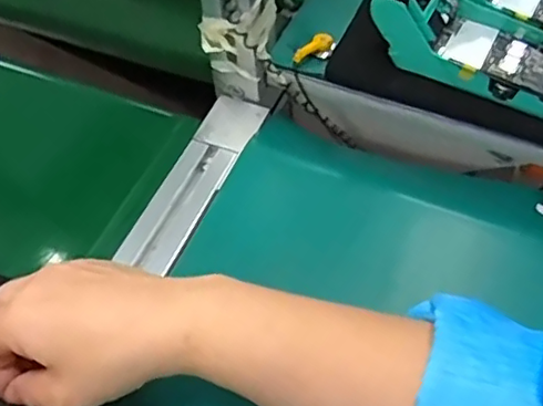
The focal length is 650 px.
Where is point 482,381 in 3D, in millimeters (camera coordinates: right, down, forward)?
(100, 84, 302)

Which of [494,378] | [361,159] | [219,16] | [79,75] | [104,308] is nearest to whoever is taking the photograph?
[494,378]

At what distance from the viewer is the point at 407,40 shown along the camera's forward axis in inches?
18.57

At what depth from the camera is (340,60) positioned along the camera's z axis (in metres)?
0.505

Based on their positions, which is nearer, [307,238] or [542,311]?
[542,311]

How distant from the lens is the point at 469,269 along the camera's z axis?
504 millimetres

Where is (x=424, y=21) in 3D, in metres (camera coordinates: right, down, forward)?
(0.112, -0.132, 0.456)

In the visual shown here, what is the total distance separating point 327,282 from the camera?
0.562 m

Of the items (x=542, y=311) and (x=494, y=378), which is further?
(x=542, y=311)

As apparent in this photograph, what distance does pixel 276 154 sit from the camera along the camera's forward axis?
0.517 m

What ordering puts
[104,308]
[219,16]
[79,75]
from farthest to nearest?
[79,75], [219,16], [104,308]

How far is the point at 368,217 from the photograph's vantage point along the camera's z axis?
52.1 centimetres

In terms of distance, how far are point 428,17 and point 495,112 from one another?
88 mm

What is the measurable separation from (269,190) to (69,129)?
1.197 ft

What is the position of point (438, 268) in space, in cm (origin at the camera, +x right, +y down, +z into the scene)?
(13.6, 5.3, 51.7)

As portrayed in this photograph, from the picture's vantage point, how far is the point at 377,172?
0.513 meters

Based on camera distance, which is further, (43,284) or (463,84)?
(463,84)

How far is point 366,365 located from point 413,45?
10.04 inches

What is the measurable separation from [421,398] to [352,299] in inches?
10.13

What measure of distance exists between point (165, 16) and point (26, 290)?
1.080ft

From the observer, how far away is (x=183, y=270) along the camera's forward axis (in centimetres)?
57.6

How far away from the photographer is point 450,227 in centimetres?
49.4

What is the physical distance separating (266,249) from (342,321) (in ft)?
0.744
